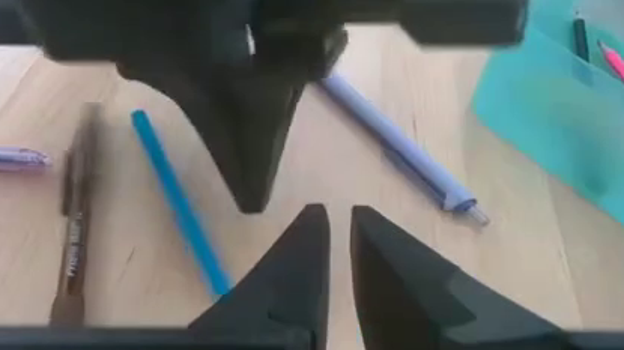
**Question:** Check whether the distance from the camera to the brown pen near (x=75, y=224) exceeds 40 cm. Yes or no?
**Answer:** No

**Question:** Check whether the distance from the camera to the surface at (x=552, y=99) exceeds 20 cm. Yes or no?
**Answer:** Yes

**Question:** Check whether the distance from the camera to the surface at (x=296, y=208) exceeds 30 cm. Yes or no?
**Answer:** No

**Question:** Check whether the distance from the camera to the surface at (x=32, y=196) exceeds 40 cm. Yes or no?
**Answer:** No

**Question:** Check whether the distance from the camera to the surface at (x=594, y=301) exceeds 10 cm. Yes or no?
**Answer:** Yes

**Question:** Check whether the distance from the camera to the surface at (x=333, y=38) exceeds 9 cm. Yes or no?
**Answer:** Yes

